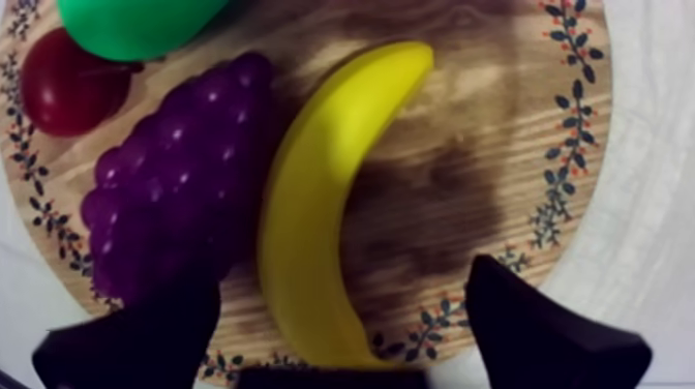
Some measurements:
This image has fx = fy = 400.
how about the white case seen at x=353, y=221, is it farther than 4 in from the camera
not visible
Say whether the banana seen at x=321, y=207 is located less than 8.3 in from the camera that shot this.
yep
